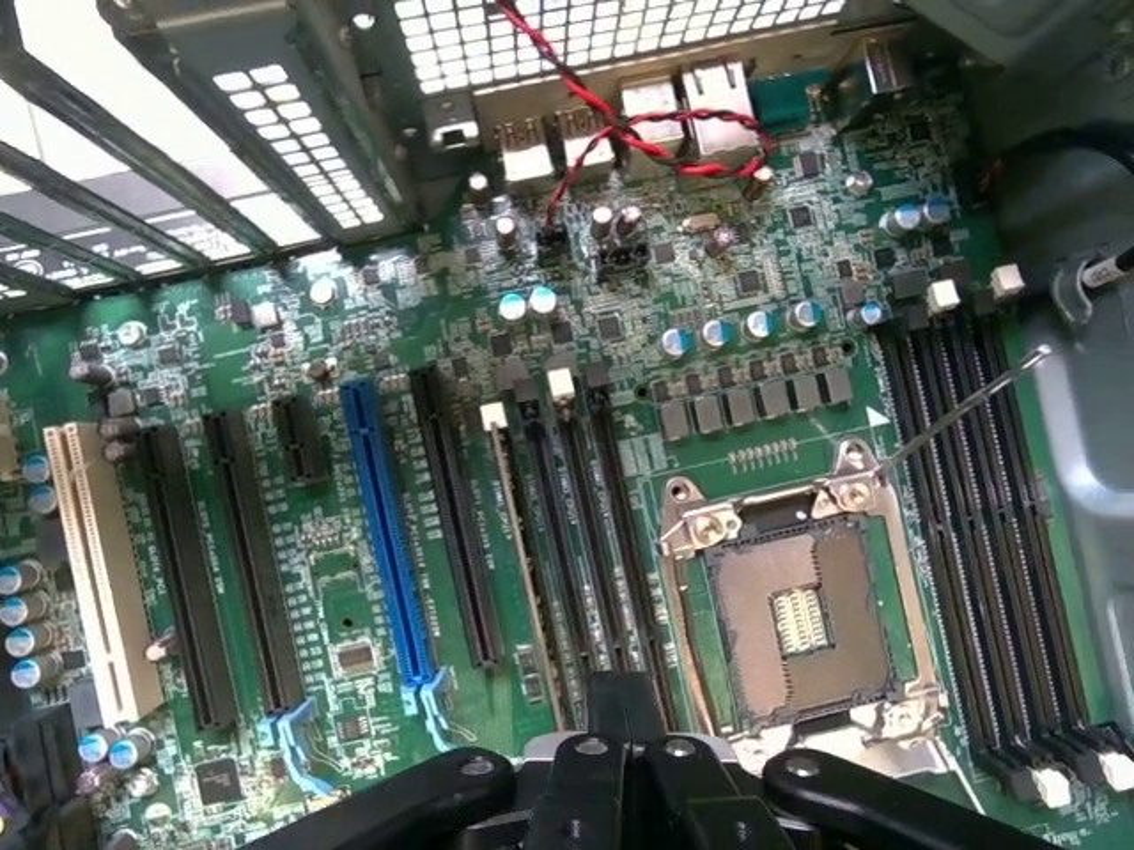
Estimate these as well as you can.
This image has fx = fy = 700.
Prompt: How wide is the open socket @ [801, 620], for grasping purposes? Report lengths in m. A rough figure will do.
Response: Around 0.05m across.

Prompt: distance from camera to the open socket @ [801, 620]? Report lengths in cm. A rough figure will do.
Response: 22cm or so.

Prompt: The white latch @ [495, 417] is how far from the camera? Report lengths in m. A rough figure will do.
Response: It's about 0.19m away.

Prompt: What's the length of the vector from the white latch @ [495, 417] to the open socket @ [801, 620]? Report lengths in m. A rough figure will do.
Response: About 0.11m, straight-line.

